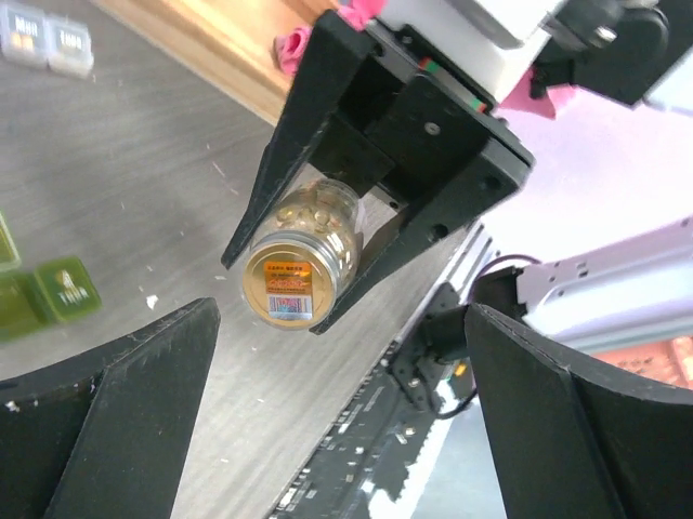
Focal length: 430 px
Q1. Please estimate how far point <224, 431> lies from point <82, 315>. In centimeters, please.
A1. About 14.0 cm.

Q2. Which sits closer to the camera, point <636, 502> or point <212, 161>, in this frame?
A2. The closer one is point <636, 502>.

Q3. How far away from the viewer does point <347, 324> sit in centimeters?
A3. I'd estimate 46.7 cm.

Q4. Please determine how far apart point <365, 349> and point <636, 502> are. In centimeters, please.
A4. Roughly 41.0 cm.

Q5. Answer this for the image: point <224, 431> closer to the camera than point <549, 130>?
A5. Yes.

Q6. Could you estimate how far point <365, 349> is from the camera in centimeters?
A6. It's about 47.4 cm away.

